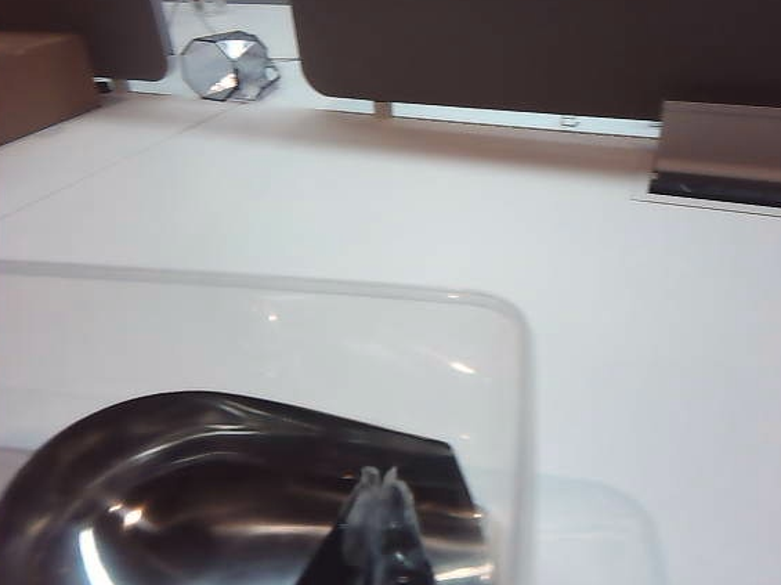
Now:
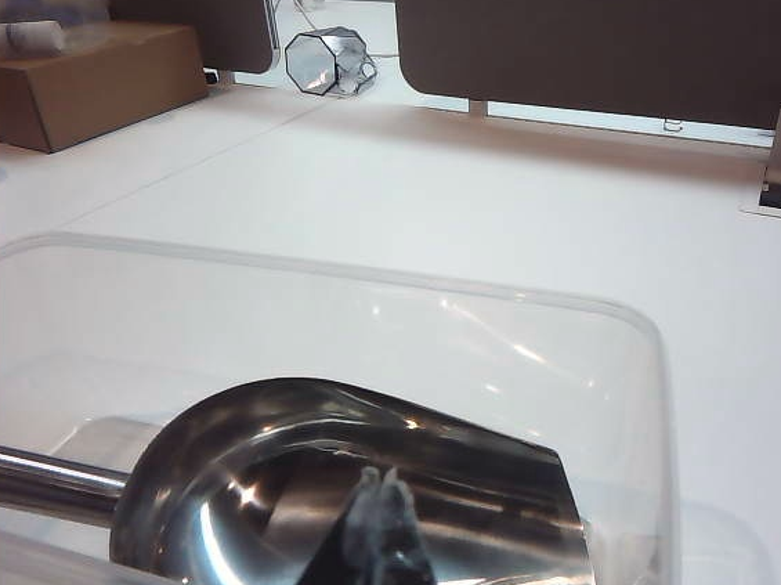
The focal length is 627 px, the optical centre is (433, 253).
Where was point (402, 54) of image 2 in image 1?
[303, 57]
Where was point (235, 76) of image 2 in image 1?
[129, 85]
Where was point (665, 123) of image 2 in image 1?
[562, 119]
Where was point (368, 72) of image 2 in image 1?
[270, 76]
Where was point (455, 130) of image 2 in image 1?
[360, 132]
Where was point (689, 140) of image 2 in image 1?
[584, 134]
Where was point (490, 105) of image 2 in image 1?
[394, 106]
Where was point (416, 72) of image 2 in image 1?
[316, 76]
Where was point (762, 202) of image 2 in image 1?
[652, 190]
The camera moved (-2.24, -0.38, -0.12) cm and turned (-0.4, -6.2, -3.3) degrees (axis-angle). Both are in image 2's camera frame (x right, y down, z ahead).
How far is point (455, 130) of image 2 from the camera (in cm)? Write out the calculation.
Same point in image 1: (360, 132)
Lens distortion: small
Corrected for the turn = (360, 132) rotated by (0.4, 6.2, 3.3) degrees = (435, 126)
Shift in x = 435 - 455 = -20 px
Pixels from centre = 435 - 433 = 2 px
Depth = (focal length · move right - pixels from centre · move ahead) / shift = (627 · (-2.24) - 2 · (-0.12)) / (-20) = (-1404.48 - (-0.24)) / (-20) = -1404.24 / (-20) = 70.2 cm
